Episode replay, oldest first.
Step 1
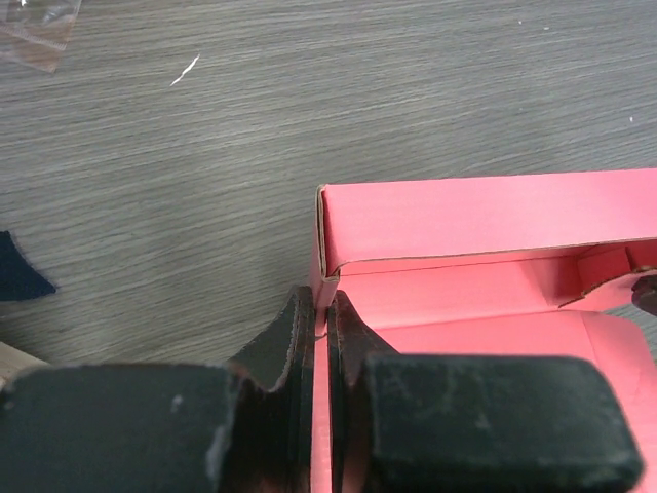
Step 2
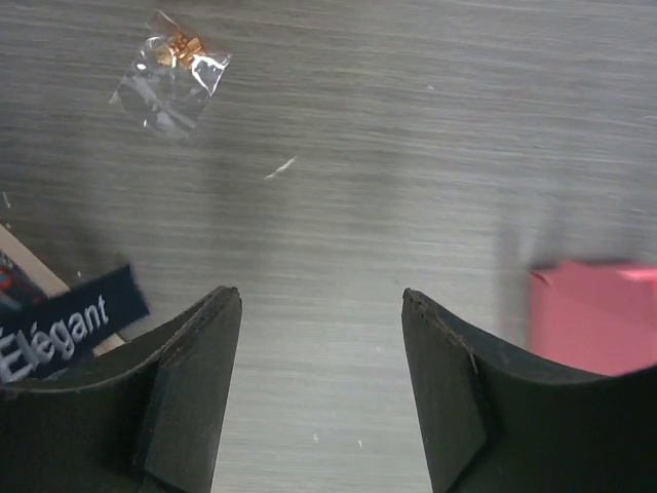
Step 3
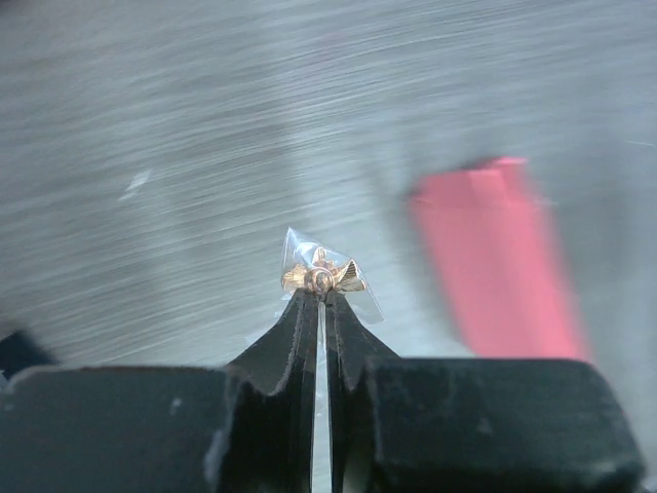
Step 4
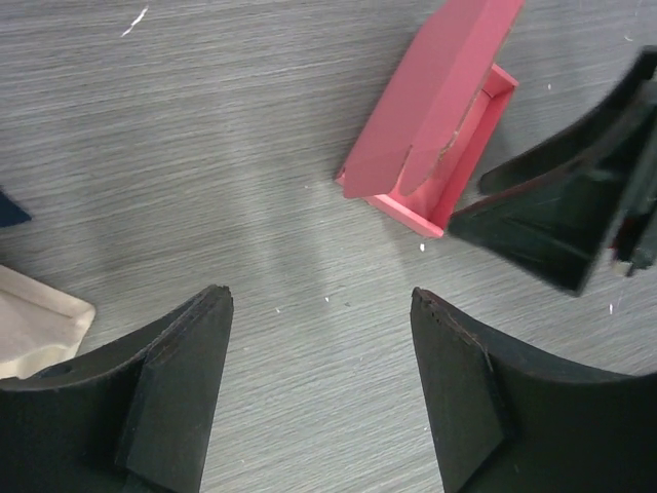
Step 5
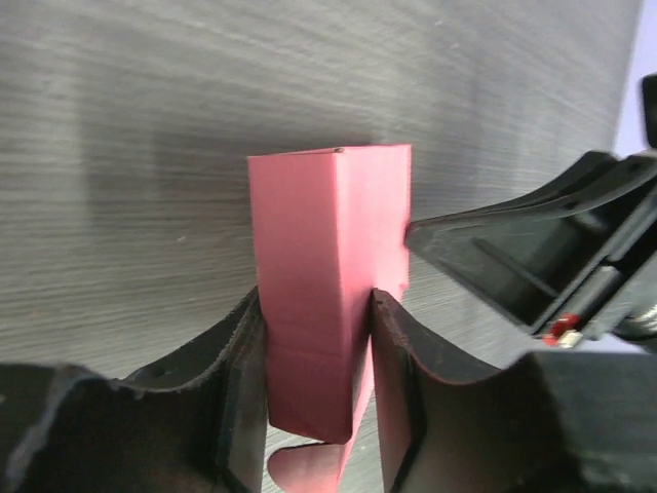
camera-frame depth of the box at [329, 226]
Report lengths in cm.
10.1
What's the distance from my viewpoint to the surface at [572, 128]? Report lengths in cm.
42.5
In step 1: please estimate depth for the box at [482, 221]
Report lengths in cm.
10.2
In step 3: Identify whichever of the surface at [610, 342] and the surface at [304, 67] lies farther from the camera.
surface at [610, 342]
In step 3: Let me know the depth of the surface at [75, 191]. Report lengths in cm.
26.5
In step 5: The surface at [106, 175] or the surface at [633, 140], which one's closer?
surface at [106, 175]
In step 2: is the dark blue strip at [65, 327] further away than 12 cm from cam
Yep.
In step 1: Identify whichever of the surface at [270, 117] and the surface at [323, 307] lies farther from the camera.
surface at [270, 117]
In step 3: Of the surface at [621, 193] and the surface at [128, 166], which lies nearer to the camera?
surface at [128, 166]
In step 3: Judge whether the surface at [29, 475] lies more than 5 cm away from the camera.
Nope.
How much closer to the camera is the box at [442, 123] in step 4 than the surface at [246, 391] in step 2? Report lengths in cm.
12.1
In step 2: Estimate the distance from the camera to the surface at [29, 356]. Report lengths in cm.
18.4
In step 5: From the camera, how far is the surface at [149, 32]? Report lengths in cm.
13.8
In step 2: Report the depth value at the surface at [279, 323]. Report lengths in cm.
29.0
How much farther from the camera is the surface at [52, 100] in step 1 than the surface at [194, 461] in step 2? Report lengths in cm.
11.0
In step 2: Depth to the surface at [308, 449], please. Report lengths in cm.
30.8
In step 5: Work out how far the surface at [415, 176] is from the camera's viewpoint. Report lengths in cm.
25.4
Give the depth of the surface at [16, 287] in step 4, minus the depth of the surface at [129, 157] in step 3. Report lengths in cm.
-4.2
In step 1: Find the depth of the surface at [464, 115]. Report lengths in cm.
26.1
